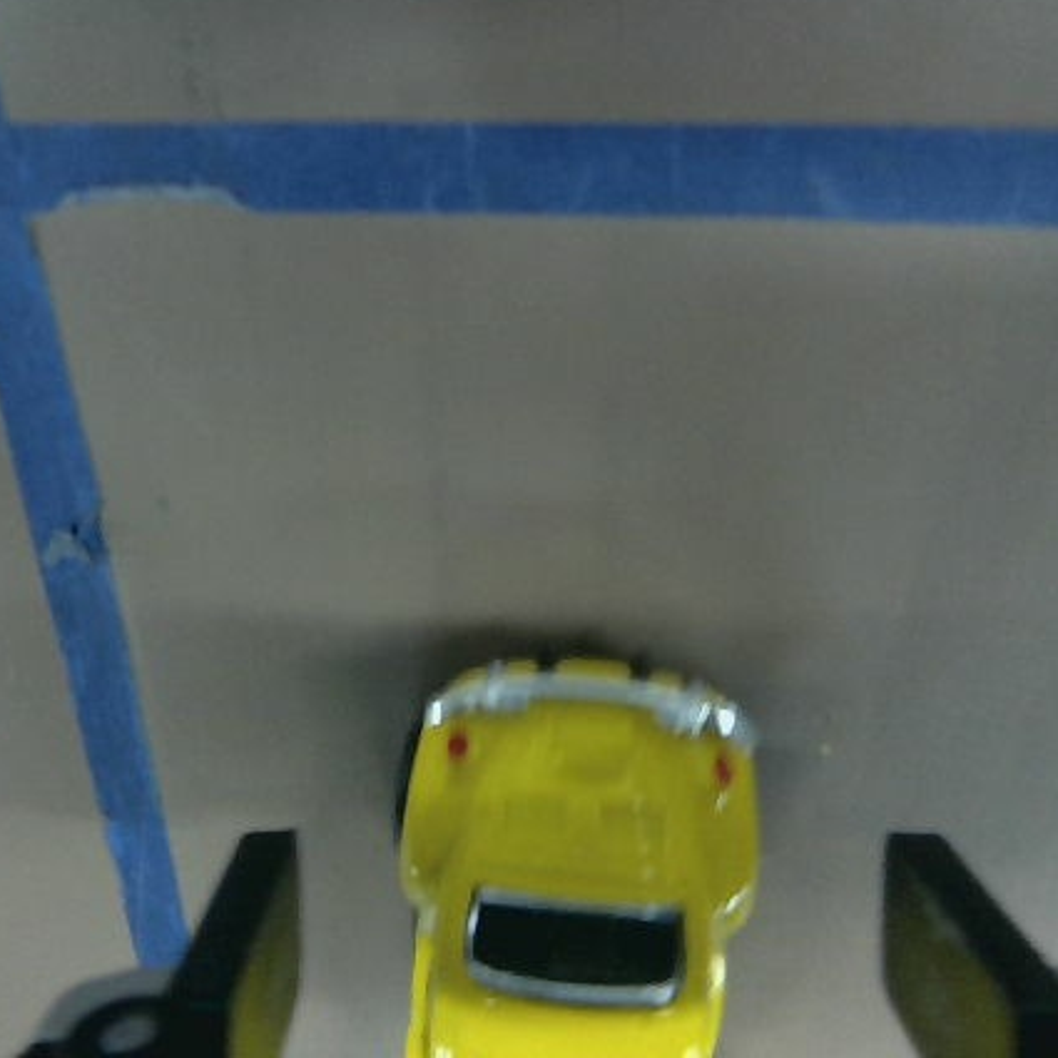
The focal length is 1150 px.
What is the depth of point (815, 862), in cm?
19.0
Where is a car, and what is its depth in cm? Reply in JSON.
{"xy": [578, 790], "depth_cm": 14.9}
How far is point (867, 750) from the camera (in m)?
0.18
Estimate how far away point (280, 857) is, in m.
0.14
